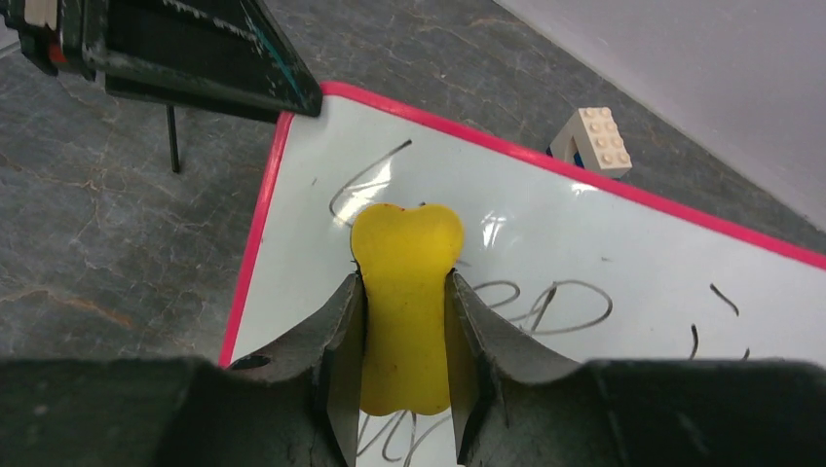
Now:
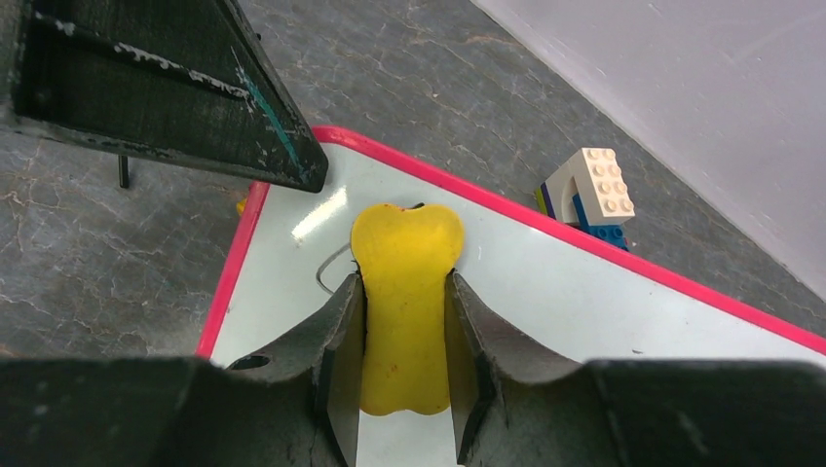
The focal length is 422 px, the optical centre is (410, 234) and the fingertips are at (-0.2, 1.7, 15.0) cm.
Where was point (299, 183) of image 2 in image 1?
[302, 109]
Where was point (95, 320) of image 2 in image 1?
[160, 281]
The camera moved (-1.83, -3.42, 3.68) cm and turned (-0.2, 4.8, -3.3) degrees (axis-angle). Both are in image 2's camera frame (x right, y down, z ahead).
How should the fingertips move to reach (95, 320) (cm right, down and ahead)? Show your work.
In image 1: (160, 281)
Lens distortion: small
Corrected for the turn = (160, 281) rotated by (0.2, -4.8, 3.3) degrees = (107, 266)
Disparity in y = 266 - 320 = -54 px
Pixels from centre = 266 - 234 = 32 px
Depth = (focal length × move down - pixels from centre × move ahead) / disparity = (422 × (-3.42) - 32 × 3.68) / (-54) = (-1443.24 - 117.76) / (-54) = -1561 / (-54) = 28.9 cm
Right of the camera ≈ -21.8 cm
Down from the camera ≈ 5.9 cm
Offset = (right, down, depth) - fingertips = (-21.8, 5.9, 28.9) - (-0.2, 1.7, 15.0) = (-21.6, 4.2, 13.9) cm
Between the fingers? no
